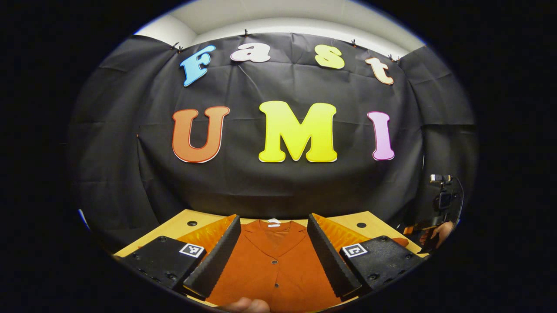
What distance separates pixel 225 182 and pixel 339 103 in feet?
2.194

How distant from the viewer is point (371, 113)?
1.802 feet

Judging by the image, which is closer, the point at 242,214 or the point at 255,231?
the point at 255,231

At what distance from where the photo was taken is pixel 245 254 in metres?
0.328

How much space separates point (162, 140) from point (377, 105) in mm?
1146

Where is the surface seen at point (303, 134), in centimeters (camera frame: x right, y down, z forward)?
(10.6, -12.2, 56.4)

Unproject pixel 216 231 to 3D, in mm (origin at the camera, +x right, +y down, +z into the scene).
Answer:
(-54, 71, 98)

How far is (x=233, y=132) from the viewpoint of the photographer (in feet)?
1.843

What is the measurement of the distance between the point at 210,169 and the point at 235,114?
29.9cm

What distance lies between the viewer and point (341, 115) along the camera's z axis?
1.835ft

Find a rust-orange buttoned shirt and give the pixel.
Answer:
(274, 269)

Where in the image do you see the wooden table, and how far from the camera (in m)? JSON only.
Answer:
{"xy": [183, 225], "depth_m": 0.476}

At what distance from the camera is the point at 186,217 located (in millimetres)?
572

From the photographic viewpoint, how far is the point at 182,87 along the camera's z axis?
52.9 centimetres

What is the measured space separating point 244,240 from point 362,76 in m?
1.087

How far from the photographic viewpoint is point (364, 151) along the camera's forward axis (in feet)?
1.849

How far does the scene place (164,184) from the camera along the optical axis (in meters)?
0.570
